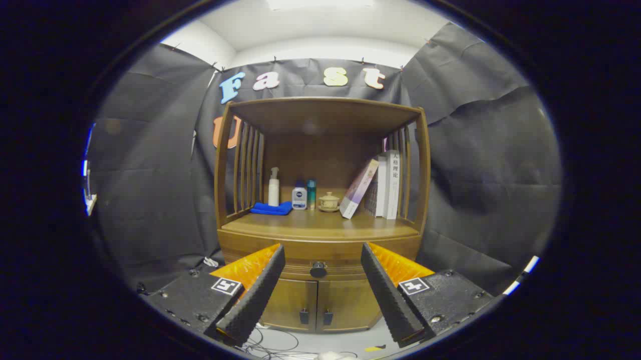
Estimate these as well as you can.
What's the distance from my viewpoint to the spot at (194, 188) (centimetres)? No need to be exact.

99 cm or so.

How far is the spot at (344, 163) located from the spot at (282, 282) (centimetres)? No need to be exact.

The distance is about 61 cm.

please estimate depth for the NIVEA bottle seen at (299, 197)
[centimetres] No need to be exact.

Approximately 69 cm.

